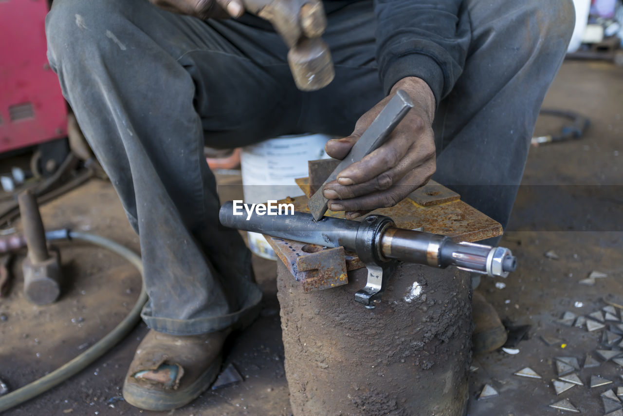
[INFO] depth order the white plastic bucket located at (x=276, y=174) vs the worn brown sandal located at (x=172, y=369) - farther: white plastic bucket
[INFO] lens-to-metal cylinder shaft located at (x=385, y=239) distance (m): 0.88
[INFO] range offset the point at (x=32, y=13) behind the rusty steel plate located at (x=405, y=215) (m): 0.86
[INFO] Euclidean the worn brown sandal located at (x=172, y=369)–the hammer located at (x=37, y=255) (m): 0.44
[INFO] 3D dist the point at (x=122, y=282) to the white plastic bucket located at (x=276, y=174) (m): 0.37
